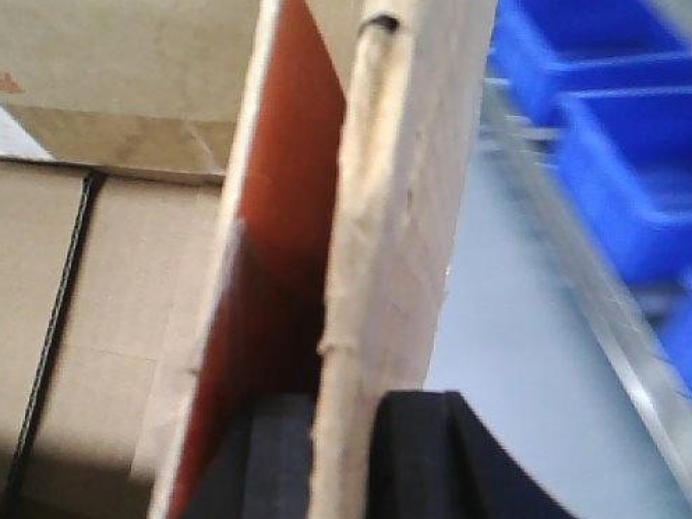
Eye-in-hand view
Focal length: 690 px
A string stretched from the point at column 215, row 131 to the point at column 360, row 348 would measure 16.9 cm.
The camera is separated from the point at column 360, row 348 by 8.6 cm.
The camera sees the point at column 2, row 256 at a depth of 31.1 cm.
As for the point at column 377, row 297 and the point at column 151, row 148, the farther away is the point at column 151, row 148.
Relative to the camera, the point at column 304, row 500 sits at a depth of 7.9 cm.
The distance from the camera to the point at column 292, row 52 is 14.3 cm.
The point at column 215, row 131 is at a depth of 23.8 cm.
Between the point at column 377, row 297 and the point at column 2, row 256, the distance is 27.0 cm.
